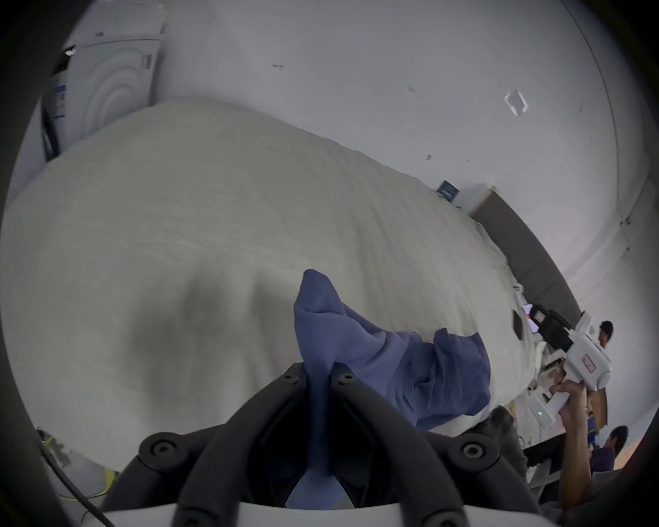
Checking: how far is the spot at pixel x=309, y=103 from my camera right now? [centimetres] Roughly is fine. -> approx. 85 centimetres
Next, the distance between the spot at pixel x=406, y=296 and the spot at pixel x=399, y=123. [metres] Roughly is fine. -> approx. 1.04 metres
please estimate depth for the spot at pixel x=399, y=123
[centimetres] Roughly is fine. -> approx. 96 centimetres
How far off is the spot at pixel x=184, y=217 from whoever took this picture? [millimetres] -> approx. 260 millimetres
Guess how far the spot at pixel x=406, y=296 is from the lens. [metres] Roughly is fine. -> approx. 0.38 metres
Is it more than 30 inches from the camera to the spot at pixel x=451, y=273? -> nope
